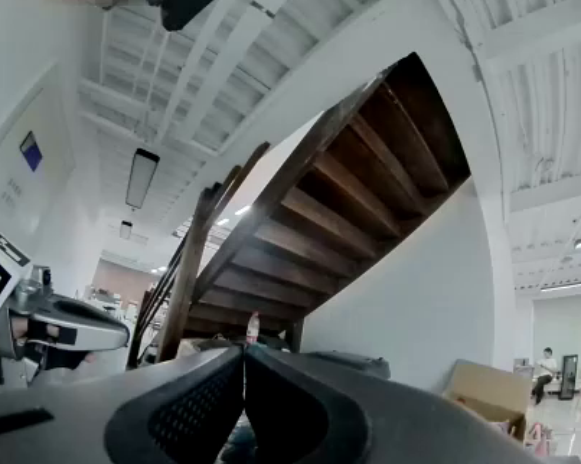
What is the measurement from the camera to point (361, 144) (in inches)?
45.94

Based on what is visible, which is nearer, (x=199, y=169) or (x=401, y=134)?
(x=401, y=134)

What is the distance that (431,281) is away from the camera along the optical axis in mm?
1589

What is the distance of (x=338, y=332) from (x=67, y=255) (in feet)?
10.846

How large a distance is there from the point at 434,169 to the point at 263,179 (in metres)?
1.226

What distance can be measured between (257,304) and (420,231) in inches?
62.96

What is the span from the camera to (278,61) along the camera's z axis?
1.091 metres

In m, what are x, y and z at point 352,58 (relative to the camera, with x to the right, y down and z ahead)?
(0.298, -0.754, 0.824)

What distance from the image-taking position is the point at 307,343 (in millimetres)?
2196

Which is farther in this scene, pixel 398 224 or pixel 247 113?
pixel 398 224

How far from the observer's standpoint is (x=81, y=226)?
212.0 centimetres

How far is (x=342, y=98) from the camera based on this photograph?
1.027m

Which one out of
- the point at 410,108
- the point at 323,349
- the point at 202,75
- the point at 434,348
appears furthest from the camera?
the point at 323,349

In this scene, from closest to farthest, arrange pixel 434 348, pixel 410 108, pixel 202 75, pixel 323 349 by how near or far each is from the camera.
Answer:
pixel 202 75 → pixel 410 108 → pixel 434 348 → pixel 323 349

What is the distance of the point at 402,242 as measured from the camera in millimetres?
1844

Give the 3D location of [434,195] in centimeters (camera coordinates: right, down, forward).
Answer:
(121.9, -31.1, 172.6)

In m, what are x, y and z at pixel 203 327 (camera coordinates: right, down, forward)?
(-0.839, 0.965, 1.935)

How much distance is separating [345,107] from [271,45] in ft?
1.766

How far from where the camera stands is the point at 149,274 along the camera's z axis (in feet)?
15.828

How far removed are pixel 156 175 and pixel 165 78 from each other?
142.0 centimetres

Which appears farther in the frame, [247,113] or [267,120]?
[247,113]

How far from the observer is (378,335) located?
5.637 ft

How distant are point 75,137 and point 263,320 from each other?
245.4cm
